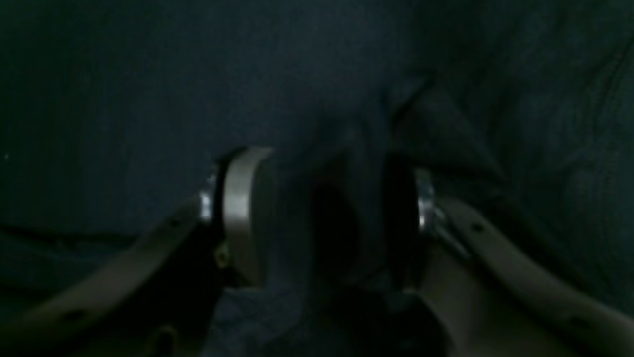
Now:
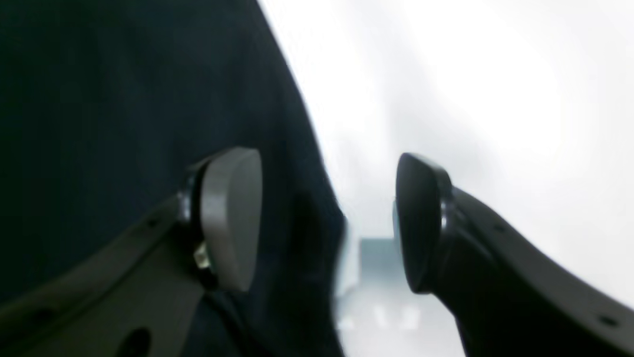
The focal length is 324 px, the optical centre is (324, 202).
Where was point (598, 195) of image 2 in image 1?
out of view
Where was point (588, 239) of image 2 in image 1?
out of view
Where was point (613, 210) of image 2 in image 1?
out of view
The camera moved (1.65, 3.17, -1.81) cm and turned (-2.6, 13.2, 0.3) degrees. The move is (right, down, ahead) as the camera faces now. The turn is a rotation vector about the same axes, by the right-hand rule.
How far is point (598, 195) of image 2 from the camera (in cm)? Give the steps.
Match in image 1: out of view, so can't triangulate
Depth ≈ 18.5 cm
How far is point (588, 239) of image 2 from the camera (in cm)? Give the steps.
Match in image 1: out of view, so can't triangulate
Depth ≈ 18.9 cm
